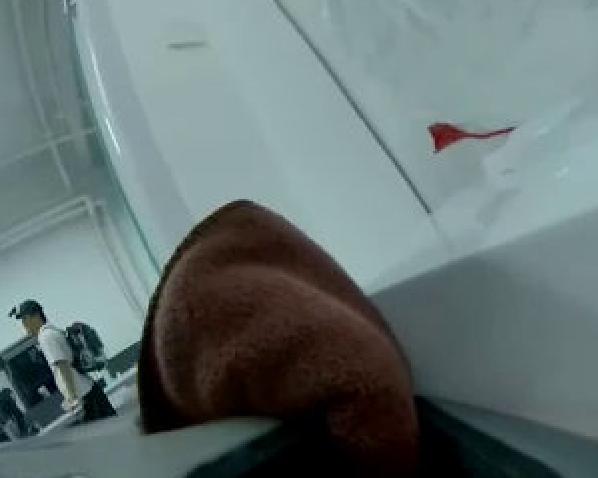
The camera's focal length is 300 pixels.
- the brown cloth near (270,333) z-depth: 8 cm.
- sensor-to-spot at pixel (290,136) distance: 56 cm.
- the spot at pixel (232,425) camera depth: 8 cm.
